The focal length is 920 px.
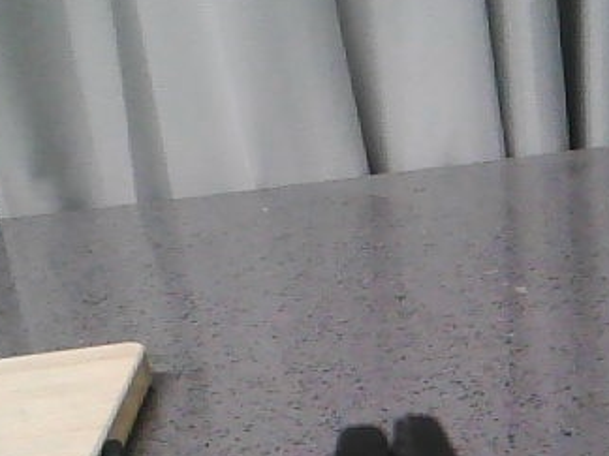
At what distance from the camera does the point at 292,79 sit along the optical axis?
711 mm

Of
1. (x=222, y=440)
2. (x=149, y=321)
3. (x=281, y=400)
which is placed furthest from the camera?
(x=149, y=321)

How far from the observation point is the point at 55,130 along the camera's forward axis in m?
0.747

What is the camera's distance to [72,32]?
29.04 inches

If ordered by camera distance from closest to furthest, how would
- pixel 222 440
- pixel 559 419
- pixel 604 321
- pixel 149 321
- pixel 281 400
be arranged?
pixel 559 419 < pixel 222 440 < pixel 281 400 < pixel 604 321 < pixel 149 321

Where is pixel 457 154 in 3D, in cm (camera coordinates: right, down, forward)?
(12.2, -5.9, 72.5)

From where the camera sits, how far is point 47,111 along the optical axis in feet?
2.435

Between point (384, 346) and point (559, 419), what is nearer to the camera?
point (559, 419)

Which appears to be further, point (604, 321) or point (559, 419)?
point (604, 321)

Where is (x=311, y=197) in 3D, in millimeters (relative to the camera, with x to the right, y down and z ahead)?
(5, -22, 690)

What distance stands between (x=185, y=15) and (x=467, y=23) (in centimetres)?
21.9

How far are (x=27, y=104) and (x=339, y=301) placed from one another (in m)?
0.363

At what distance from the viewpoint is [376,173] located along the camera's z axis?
0.742 m

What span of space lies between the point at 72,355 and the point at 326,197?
0.302 meters

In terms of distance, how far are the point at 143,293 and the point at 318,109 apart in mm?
245

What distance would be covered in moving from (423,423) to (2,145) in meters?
0.668

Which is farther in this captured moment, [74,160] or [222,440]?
[74,160]

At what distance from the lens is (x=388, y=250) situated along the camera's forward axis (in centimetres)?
54.9

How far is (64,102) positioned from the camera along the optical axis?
0.747 meters

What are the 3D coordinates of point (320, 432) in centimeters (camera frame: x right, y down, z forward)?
(0.6, 7.8, 35.3)

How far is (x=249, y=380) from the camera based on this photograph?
16.00 inches

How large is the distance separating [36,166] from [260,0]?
21.8cm

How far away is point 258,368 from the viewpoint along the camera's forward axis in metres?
0.416
